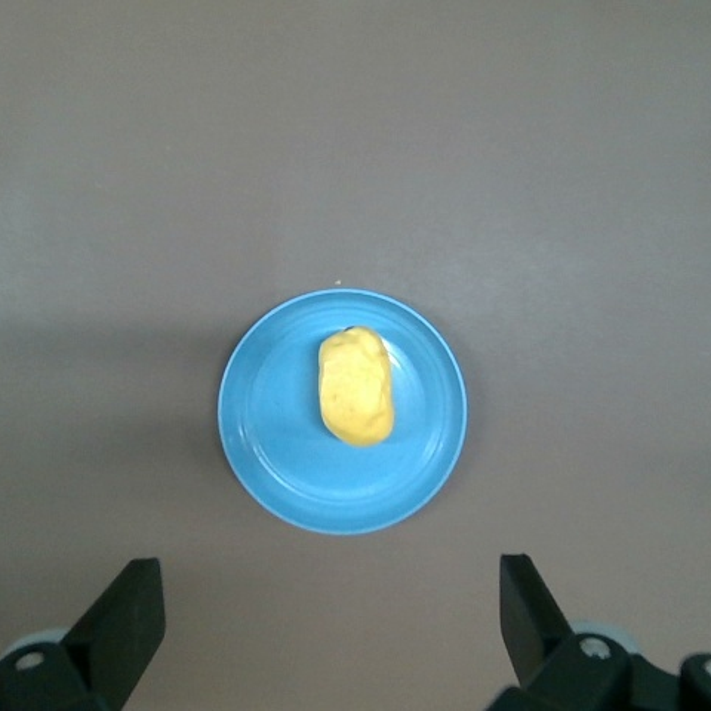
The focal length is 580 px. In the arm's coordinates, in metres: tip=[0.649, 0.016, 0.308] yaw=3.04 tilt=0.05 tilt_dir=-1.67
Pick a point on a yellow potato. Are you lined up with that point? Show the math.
Yellow potato: pixel (357, 411)
Spot straight below the gripper: (351, 414)
Gap right in the image ≈ 0.004 m
Gap up in the image ≈ 0.002 m
Image right, in the arm's axes = (cos(yaw), sin(yaw)) = (cos(3.04), sin(3.04)) = (-0.995, 0.101)
Image up, in the arm's axes = (-sin(yaw), cos(yaw)) = (-0.101, -0.995)
Move = gap right * image right + gap up * image up = 0.004 * (-0.995, 0.101) + 0.002 * (-0.101, -0.995) = (-0.004, -0.002) m
New position = tip + move = (0.649, 0.016) + (-0.004, -0.002) = (0.645, 0.014) m
Length of the move = sqrt((-0.004)^2 + (-0.002)^2) = 0.004 m
Lined up (within 0.02 m)? 0.004 < 0.02, so yes
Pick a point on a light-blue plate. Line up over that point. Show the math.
Light-blue plate: pixel (325, 485)
Spot straight below the gripper: (351, 414)
Gap right in the image ≈ -0.023 m
Gap up in the image ≈ -0.066 m
Image right, in the arm's axes = (cos(yaw), sin(yaw)) = (cos(3.04), sin(3.04)) = (-0.995, 0.101)
Image up, in the arm's axes = (-sin(yaw), cos(yaw)) = (-0.101, -0.995)
Move = gap right * image right + gap up * image up = -0.023 * (-0.995, 0.101) + (-0.066) * (-0.101, -0.995) = (0.030, 0.063) m
New position = tip + move = (0.649, 0.016) + (0.030, 0.063) = (0.679, 0.079) m
Length of the move = sqrt(0.030^2 + 0.063^2) = 0.070 m
Lined up to begin with (within 0.02 m)? 0.070 >= 0.02, so no
